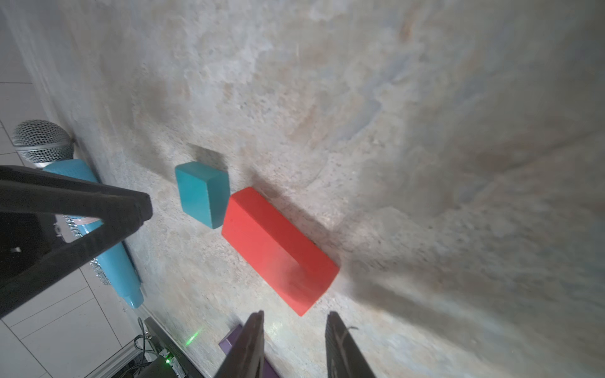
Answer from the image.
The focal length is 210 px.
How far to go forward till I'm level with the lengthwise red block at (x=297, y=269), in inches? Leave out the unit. 0.4
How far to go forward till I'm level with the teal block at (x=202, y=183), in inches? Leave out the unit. 1.6
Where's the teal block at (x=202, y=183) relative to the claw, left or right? left
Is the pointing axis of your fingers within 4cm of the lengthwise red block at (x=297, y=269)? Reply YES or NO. YES
